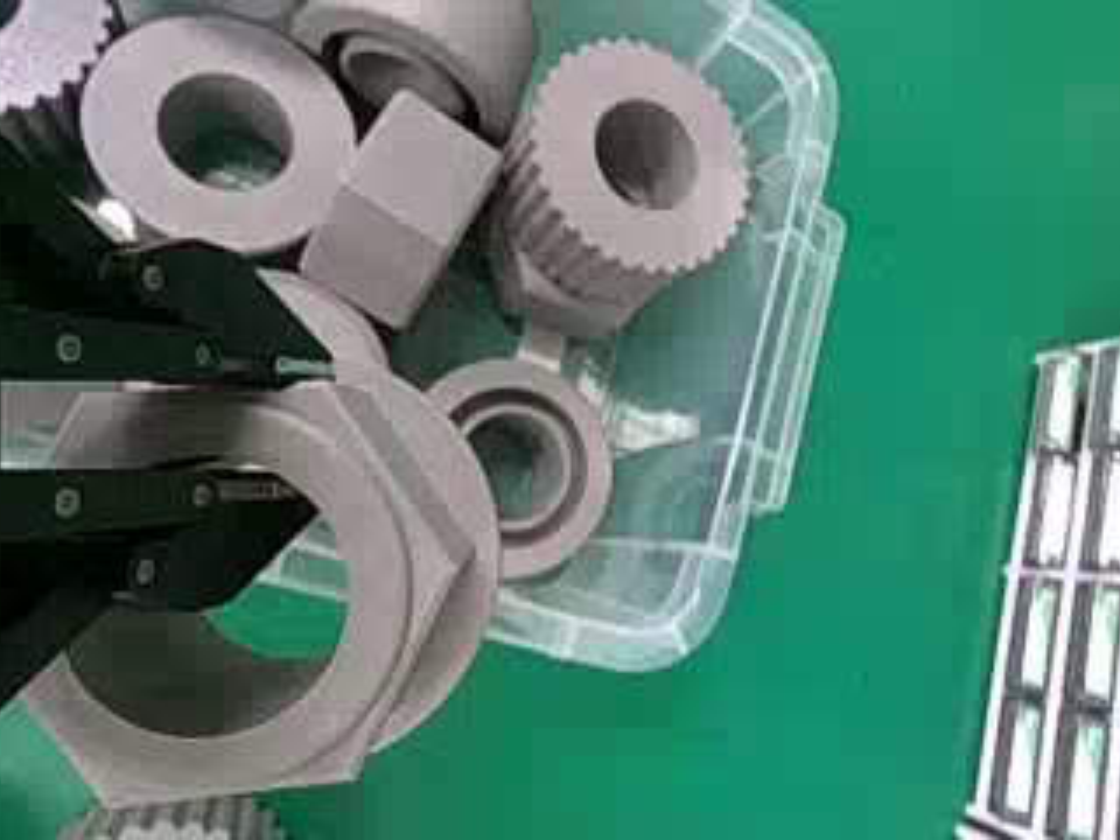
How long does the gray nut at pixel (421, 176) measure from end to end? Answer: 8 cm
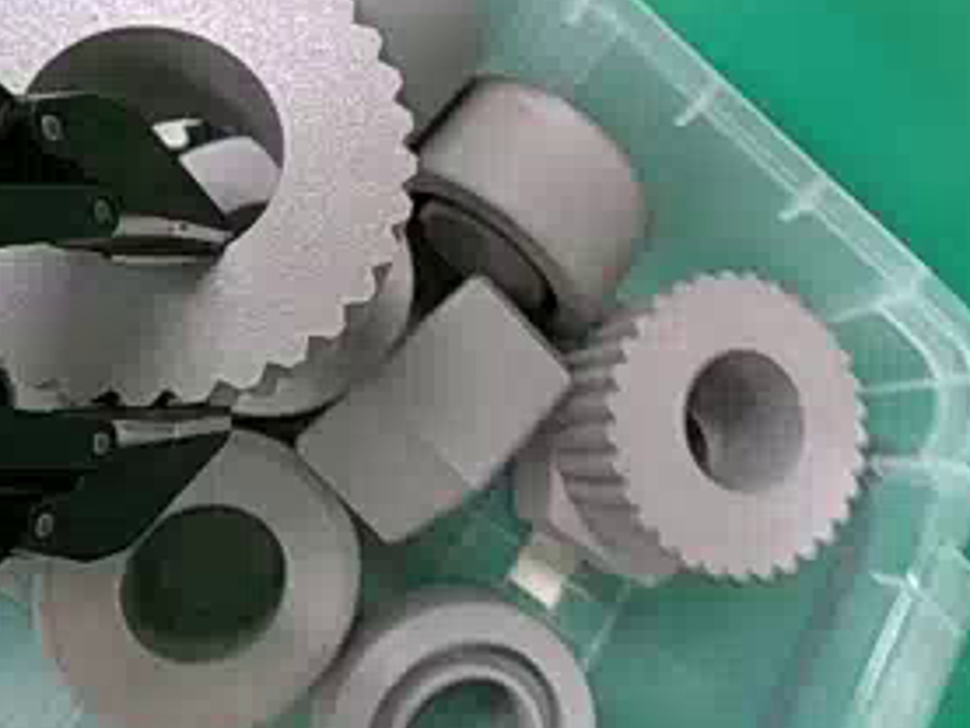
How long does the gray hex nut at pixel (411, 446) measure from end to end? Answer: 9 cm
